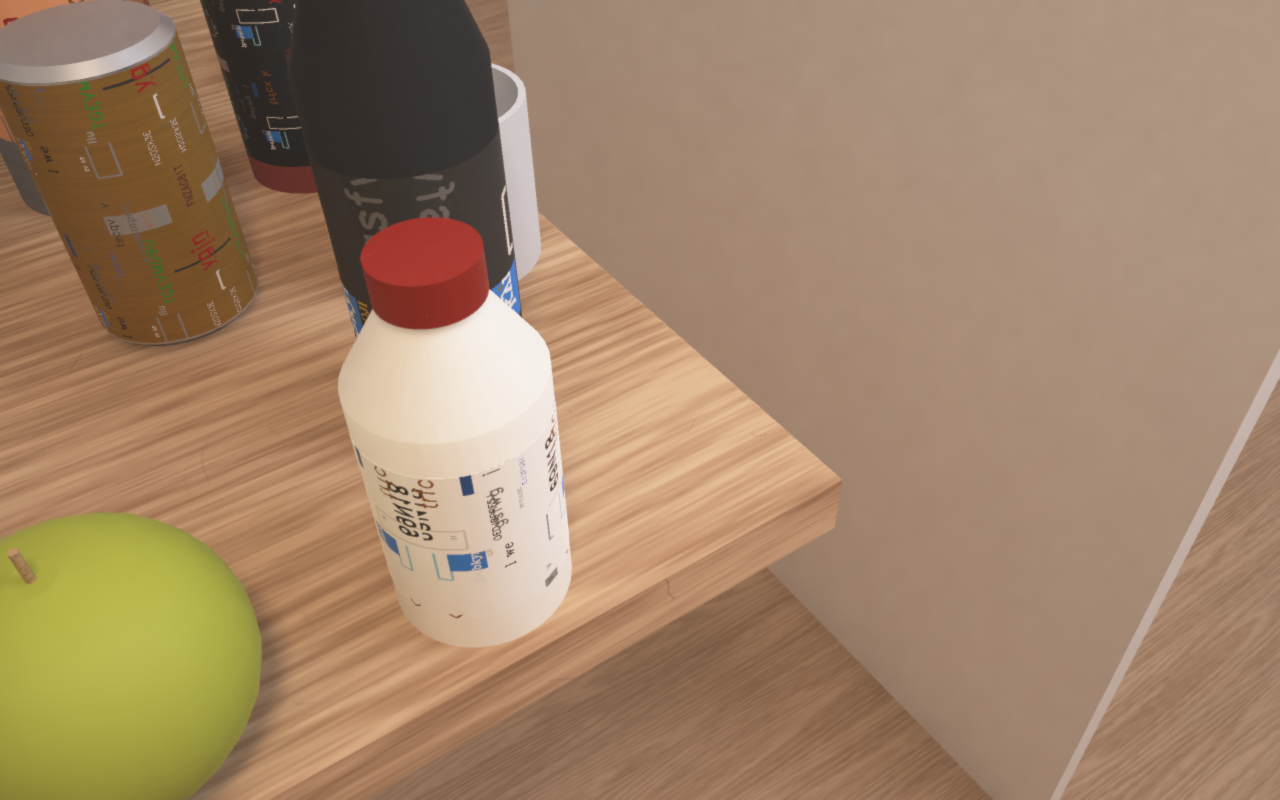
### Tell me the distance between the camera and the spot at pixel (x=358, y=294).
~343 mm.

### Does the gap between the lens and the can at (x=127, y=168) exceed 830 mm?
No.

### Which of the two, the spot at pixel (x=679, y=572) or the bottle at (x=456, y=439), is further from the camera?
The spot at pixel (x=679, y=572).

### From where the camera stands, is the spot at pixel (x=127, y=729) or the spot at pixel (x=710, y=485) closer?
The spot at pixel (x=127, y=729).

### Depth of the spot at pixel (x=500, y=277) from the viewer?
~351 mm.

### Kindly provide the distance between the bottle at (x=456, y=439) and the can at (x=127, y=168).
~204 mm.

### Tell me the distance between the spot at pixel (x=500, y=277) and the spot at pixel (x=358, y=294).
~47 mm.

